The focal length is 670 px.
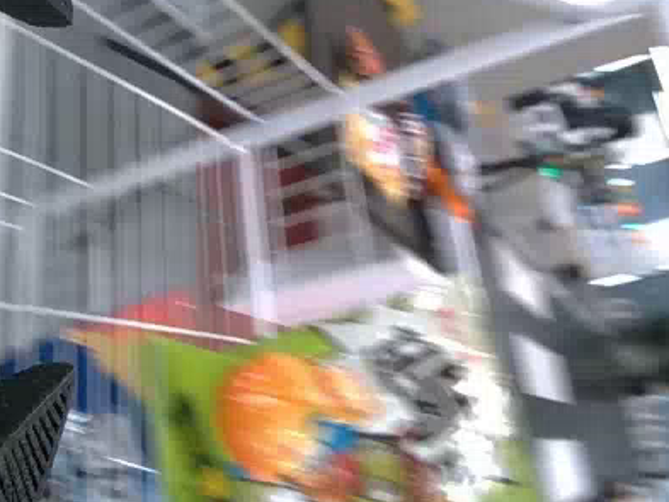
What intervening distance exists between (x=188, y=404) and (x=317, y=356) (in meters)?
0.087

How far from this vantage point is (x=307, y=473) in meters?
0.410

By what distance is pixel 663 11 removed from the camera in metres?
0.450

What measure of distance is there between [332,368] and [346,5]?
1.319 meters

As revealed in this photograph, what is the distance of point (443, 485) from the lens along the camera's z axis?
1.394ft

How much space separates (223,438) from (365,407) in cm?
8.9

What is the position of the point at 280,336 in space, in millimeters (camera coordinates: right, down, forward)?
(-37, 57, 462)

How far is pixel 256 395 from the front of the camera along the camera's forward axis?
42.3 cm

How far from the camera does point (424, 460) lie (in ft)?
1.403

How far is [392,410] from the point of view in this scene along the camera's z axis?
43.5cm

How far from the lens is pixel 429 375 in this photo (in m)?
0.452

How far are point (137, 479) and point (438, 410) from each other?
0.196 m

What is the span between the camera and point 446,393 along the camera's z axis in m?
0.449

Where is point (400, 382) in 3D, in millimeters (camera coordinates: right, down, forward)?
(43, 84, 444)

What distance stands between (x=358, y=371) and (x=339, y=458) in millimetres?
56

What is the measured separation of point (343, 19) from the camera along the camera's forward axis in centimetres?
152.0

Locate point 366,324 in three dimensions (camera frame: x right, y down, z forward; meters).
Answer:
(0.022, 0.049, 0.465)

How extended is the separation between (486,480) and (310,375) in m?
0.130
